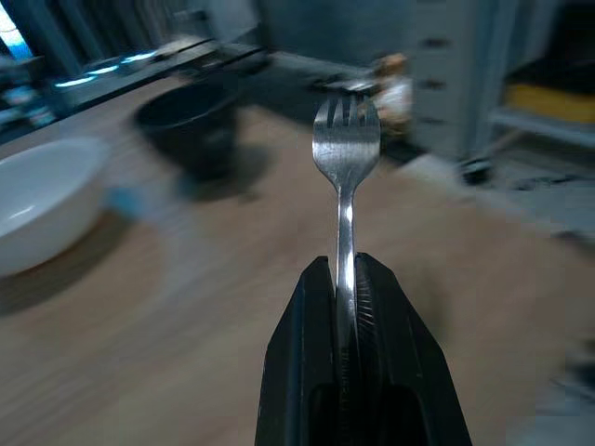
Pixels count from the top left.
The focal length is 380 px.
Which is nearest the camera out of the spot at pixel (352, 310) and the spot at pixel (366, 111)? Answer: spot at pixel (352, 310)
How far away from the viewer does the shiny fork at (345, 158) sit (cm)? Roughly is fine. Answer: 13
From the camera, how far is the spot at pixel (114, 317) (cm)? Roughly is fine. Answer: 22
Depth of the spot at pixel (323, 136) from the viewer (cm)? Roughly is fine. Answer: 14
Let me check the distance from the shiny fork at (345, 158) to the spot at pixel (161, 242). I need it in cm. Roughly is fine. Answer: 18
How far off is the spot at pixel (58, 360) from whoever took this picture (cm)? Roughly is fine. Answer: 21
